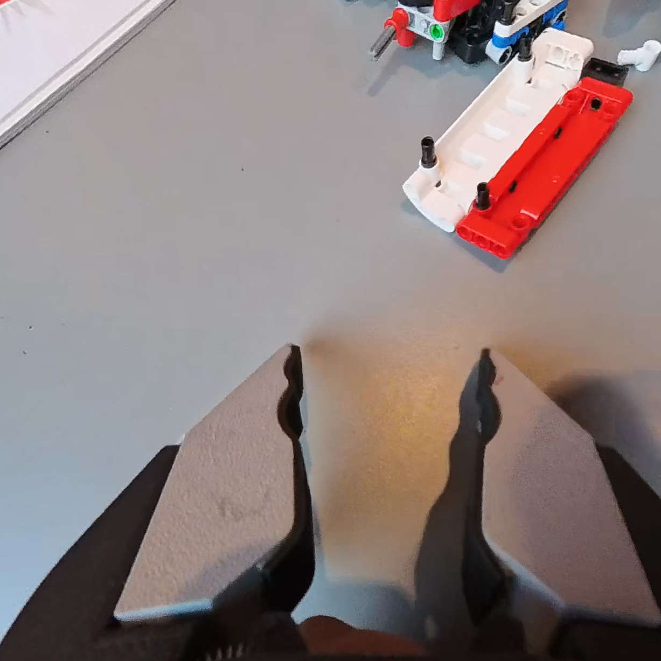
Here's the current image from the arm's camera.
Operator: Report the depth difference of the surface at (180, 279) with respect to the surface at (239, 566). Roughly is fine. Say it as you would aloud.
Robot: Eleven centimetres.
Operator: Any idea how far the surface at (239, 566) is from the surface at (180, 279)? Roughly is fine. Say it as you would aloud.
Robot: Thirteen centimetres.
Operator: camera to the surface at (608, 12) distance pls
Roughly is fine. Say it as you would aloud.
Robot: Twenty centimetres.
